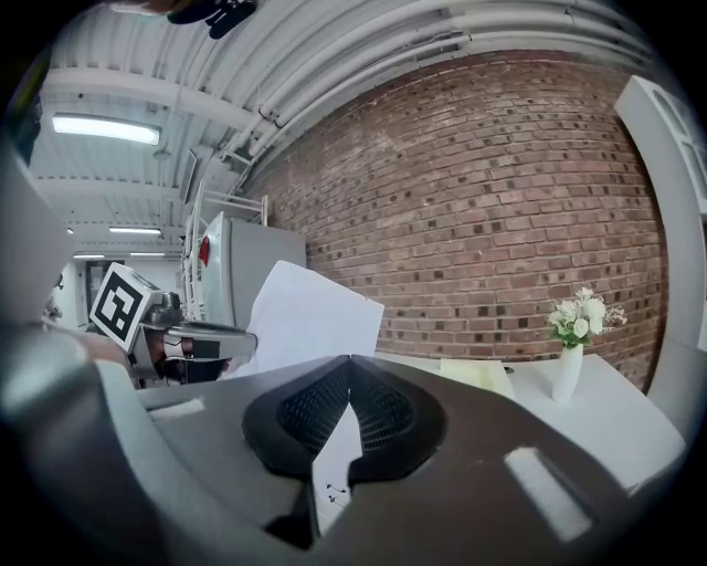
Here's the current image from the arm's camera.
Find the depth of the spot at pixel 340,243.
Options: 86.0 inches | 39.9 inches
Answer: 39.9 inches
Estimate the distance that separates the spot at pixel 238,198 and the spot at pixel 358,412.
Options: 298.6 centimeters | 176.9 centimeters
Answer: 176.9 centimeters
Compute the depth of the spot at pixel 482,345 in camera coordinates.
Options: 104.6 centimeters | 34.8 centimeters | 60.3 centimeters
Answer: 60.3 centimeters
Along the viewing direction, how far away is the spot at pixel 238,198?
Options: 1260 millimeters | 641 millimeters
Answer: 1260 millimeters
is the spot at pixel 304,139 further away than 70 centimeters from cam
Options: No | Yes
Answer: Yes
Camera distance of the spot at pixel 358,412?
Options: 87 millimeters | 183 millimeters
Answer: 87 millimeters
